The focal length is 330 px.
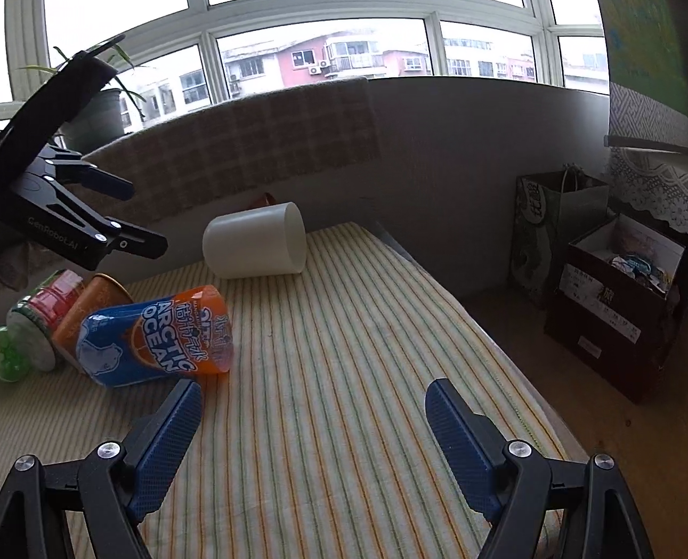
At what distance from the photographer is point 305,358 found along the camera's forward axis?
0.23 metres

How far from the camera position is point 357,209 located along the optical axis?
0.48m

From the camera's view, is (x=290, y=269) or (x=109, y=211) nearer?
(x=290, y=269)

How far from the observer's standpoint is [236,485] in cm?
14.7

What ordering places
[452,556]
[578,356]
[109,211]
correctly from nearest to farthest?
[452,556], [109,211], [578,356]

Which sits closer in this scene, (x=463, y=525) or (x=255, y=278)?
(x=463, y=525)

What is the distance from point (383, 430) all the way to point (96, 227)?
0.20 metres

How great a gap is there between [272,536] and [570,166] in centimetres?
77.1

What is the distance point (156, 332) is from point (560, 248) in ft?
2.05

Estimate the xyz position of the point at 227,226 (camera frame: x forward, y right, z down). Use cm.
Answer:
(31.3, -11.6, -5.5)

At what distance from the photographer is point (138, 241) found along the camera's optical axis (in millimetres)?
174

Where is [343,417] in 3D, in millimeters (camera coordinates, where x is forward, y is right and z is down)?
(184, 1, 82)

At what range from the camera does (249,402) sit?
0.659ft

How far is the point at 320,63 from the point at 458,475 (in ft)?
4.20

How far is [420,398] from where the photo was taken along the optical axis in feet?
0.62

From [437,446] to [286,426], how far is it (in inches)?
3.53

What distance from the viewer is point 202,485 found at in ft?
0.48

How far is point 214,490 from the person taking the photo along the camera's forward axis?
0.473 ft

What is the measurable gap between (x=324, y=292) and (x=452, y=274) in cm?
38.2

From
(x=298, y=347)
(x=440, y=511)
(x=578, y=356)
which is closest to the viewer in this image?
(x=440, y=511)

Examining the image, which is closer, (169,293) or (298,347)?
(298,347)

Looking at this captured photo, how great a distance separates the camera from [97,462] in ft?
0.18

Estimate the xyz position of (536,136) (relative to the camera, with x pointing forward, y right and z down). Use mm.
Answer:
(524, 385, -283)
